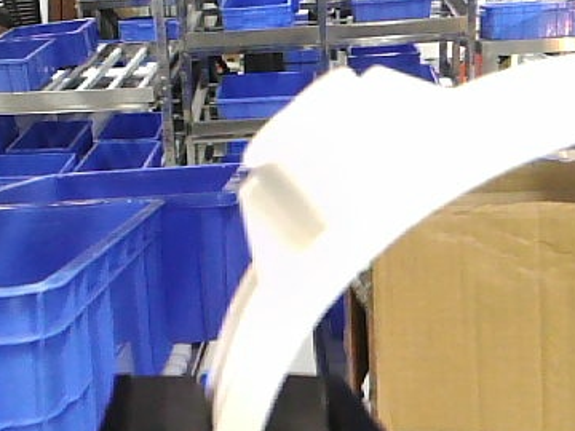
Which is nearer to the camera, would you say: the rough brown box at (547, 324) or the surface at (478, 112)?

The surface at (478, 112)

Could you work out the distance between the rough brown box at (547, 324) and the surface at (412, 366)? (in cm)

8.4 centimeters

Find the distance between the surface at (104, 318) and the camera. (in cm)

52.7 centimeters

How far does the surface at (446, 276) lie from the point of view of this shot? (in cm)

48.9 centimeters

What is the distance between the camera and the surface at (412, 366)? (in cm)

50.7 centimeters

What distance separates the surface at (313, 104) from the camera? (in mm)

104 millimeters

